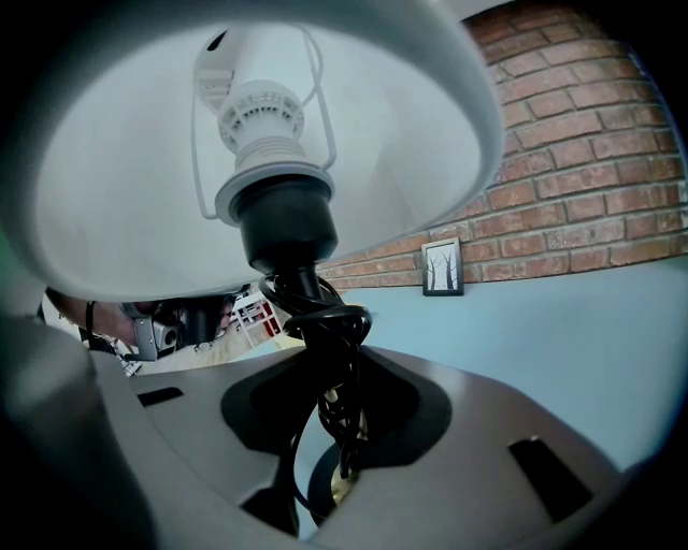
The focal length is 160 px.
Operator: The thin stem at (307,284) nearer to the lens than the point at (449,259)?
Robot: yep
